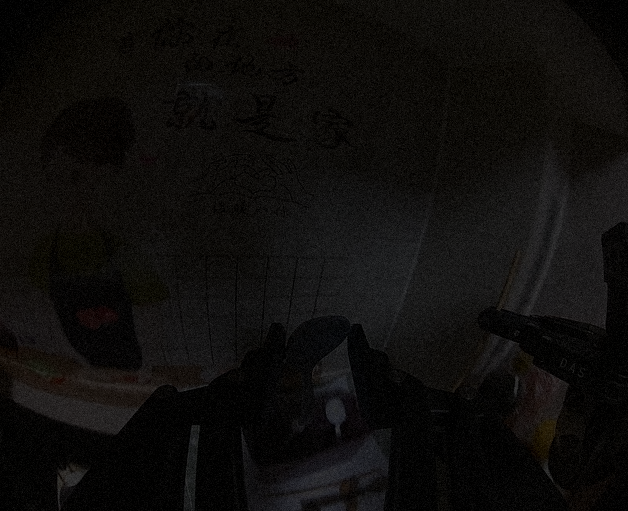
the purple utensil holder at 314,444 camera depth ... 10.5 inches
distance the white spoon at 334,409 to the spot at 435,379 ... 7.2 inches
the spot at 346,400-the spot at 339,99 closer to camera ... the spot at 339,99
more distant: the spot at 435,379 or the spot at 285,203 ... the spot at 435,379
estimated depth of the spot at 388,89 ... 10.4 inches
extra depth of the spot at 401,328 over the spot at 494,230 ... 7.2 inches
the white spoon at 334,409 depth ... 12.9 inches
